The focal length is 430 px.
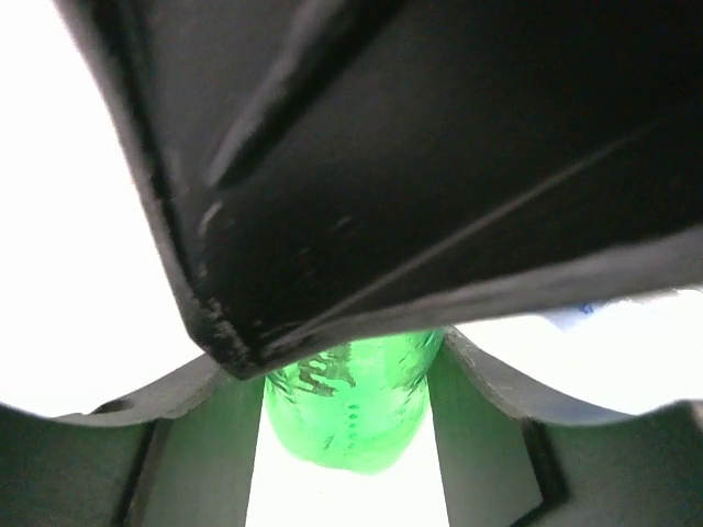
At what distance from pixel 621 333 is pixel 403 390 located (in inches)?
11.01

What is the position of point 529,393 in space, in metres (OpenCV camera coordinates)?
(0.033, 0.024, 0.079)

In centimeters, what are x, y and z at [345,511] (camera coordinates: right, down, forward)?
(-0.7, 17.0, 29.7)

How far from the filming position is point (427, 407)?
0.449 ft

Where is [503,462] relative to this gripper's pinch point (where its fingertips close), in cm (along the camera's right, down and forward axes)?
(2.6, 1.4, -8.0)

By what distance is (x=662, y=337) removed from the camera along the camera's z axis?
313mm

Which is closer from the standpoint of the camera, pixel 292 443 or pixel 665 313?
pixel 292 443

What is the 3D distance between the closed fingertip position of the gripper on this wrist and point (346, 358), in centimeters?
5.0

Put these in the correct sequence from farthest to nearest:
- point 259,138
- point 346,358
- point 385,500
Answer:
point 385,500
point 346,358
point 259,138

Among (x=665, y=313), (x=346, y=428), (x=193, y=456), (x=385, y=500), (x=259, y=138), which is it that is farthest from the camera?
(x=665, y=313)

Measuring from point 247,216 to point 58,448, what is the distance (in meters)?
0.030

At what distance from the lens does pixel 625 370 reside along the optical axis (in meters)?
0.308

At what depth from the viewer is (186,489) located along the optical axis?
0.068 metres

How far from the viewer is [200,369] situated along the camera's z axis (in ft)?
0.306

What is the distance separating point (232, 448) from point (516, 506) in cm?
5.9

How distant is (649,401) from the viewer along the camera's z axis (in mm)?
293

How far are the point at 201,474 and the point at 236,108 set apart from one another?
0.063 m

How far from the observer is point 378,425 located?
0.123 meters

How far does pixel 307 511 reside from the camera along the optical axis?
0.302m

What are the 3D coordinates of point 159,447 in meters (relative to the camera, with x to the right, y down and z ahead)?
(-0.027, 0.025, 0.058)

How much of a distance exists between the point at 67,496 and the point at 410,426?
10.4 cm

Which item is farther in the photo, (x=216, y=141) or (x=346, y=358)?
(x=346, y=358)

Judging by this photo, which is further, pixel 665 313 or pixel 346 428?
pixel 665 313

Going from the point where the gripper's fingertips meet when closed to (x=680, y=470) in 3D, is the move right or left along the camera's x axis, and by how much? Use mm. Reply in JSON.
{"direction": "right", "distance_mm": 30}

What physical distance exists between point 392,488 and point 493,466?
0.255 metres

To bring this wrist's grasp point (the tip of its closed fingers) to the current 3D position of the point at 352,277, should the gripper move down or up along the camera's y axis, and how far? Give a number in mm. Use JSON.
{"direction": "up", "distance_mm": 17}

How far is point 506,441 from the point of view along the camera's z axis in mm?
68
